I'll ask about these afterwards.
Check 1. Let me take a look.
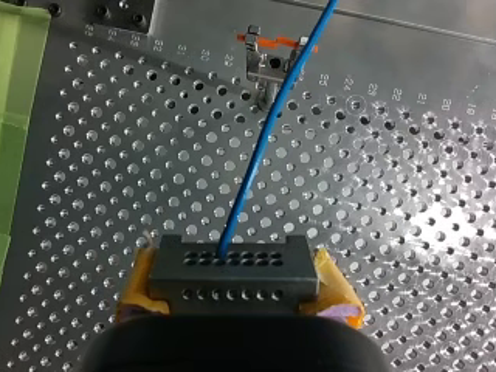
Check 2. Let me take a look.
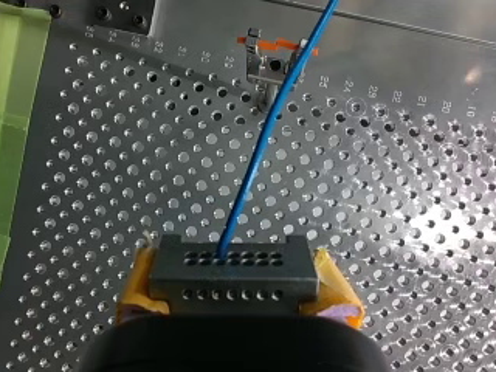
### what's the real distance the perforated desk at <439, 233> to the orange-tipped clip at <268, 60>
219 mm

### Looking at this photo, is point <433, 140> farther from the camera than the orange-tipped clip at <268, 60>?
yes

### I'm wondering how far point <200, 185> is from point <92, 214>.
96 mm

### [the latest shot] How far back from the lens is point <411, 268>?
391 mm

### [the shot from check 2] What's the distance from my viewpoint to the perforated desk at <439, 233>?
390 mm

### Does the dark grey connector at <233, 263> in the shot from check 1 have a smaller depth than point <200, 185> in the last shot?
yes

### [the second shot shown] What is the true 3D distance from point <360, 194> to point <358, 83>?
91 mm

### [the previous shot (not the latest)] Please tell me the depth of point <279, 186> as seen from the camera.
391 mm

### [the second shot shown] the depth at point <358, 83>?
389 mm

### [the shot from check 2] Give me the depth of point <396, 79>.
388 mm

